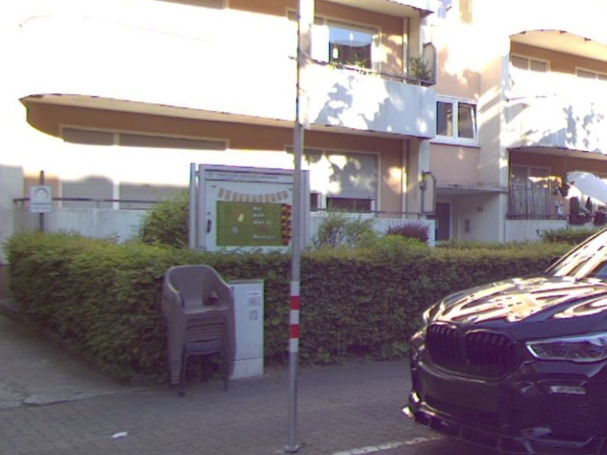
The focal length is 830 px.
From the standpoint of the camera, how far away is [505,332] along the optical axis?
16.6 feet

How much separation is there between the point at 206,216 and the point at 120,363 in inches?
72.0

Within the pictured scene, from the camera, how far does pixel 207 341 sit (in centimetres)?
826

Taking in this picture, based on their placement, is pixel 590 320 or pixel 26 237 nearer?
pixel 590 320

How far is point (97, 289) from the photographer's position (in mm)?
9572

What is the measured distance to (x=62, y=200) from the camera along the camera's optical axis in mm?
15557

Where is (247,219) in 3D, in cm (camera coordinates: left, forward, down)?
(61, 1012, -8)

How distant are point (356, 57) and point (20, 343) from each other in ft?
39.5

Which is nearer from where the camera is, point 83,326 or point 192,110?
point 83,326

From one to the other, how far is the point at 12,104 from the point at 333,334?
7.73 m

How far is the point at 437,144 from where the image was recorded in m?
19.8

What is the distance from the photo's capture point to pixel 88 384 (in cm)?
877

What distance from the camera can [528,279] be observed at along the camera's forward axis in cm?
599

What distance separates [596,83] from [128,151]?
13017 millimetres

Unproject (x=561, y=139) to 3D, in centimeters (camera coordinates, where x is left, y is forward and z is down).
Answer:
(-614, 1908, -206)

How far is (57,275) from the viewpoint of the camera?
11.1 m

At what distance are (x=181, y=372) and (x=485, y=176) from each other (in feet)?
42.5

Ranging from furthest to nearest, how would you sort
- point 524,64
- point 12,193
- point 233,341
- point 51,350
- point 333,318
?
point 524,64 → point 12,193 → point 51,350 → point 333,318 → point 233,341

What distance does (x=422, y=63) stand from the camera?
1824 cm

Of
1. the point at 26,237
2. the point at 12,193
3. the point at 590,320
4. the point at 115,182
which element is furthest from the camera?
the point at 115,182

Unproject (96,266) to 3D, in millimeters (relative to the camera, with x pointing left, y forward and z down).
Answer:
(2159, 9636, 408)

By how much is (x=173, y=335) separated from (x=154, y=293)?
671mm

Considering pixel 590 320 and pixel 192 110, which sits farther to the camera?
pixel 192 110
